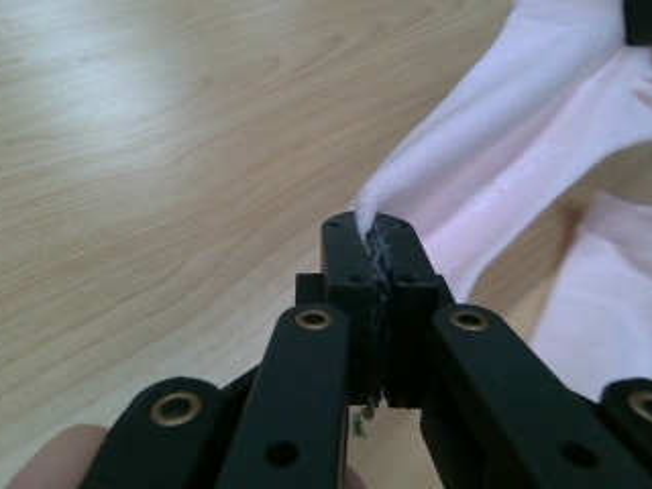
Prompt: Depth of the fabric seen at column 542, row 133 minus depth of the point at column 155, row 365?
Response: It's 0.8 inches deeper.

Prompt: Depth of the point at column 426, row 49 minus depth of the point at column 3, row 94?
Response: It's 3.0 inches deeper.

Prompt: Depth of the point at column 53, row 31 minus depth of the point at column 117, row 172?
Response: It's 2.0 inches deeper.

